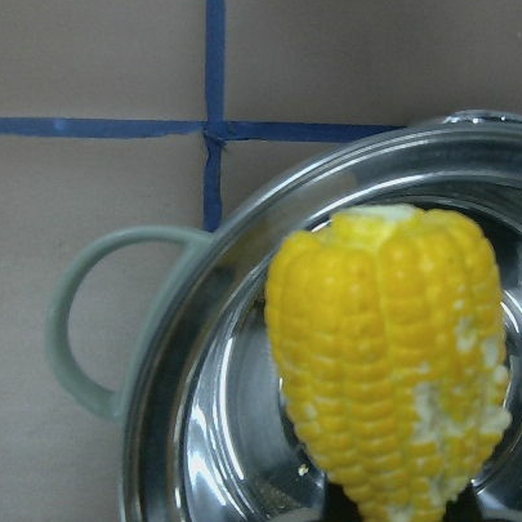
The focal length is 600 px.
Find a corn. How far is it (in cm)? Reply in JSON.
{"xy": [387, 361], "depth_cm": 11.9}
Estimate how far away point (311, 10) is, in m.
0.320
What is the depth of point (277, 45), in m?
0.320
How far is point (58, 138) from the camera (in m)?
0.315
